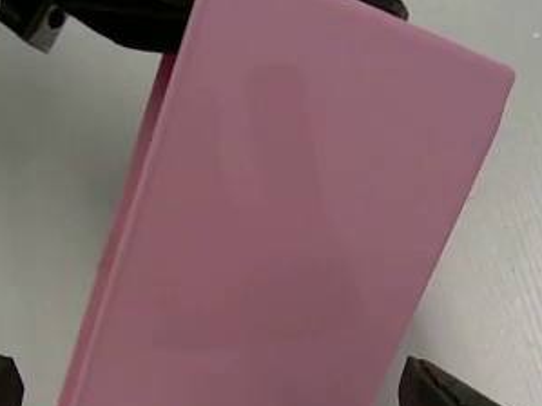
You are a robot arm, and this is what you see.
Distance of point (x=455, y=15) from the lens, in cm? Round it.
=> 39 cm
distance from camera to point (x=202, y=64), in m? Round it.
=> 0.15 m
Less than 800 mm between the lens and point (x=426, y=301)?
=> Yes
